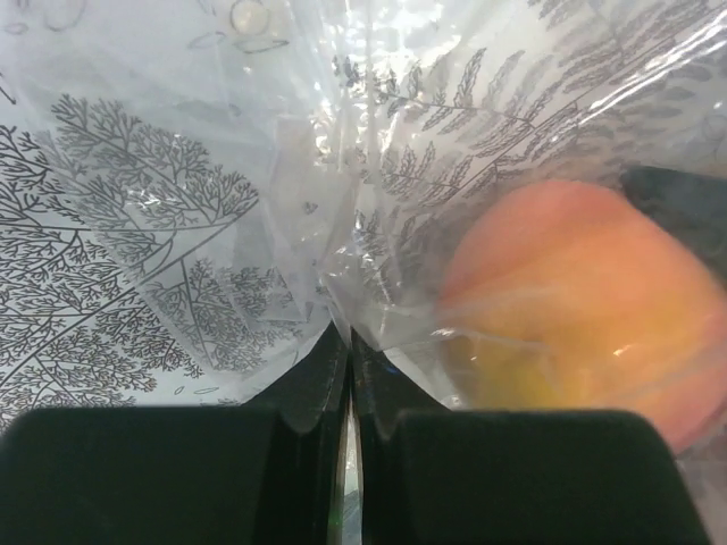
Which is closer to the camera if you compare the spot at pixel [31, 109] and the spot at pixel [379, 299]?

The spot at pixel [31, 109]

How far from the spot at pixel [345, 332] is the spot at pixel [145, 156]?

Approx. 2.7 inches

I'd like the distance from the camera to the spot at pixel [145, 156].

Approx. 4.0 inches

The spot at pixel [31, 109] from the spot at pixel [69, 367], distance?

Approx. 3.5 inches

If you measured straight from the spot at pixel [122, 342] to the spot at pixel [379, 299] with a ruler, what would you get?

Approx. 3.3 inches

